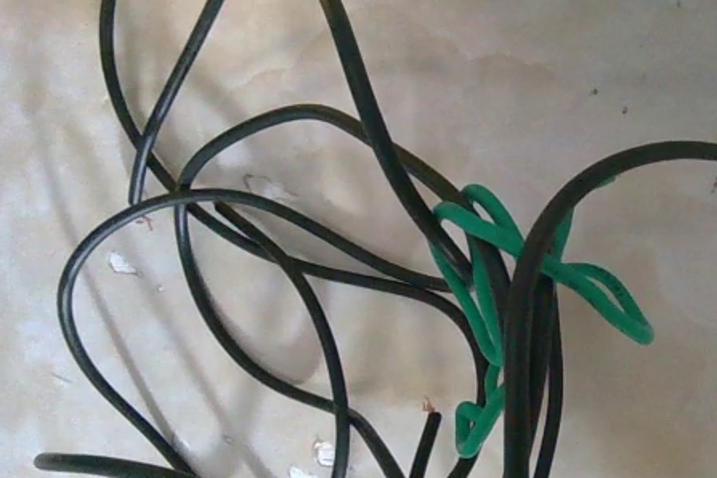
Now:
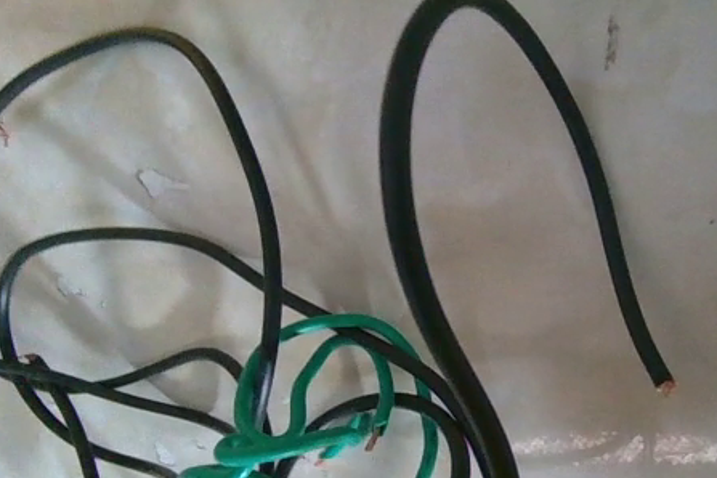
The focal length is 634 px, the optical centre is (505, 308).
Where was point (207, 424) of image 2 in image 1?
hidden
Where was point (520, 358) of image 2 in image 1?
[589, 402]
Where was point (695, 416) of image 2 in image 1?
out of view
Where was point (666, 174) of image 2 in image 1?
out of view
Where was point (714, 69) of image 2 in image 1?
out of view
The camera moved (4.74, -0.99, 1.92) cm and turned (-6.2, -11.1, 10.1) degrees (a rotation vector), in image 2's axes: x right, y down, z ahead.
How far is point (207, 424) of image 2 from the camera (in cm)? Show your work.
Match in image 1: hidden, so can't triangulate
Estimated depth ≈ 16.5 cm
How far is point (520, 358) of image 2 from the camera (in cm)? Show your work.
Match in image 1: (589, 402)
Lens distortion: small
Without the rotation = (589, 402) rotated by (6.2, 11.1, -10.1) degrees = (727, 308)
Disparity in x = 727 - 520 = 207 px
Pixels from centre = 727 - 505 = 222 px
Depth = (focal length * move right - pixels from centre * move ahead) / disparity = (634 * 4.74 - 222 * 1.92) / 207 = (3005.16 - 426.24) / 207 = 2578.92 / 207 = 12.5 cm
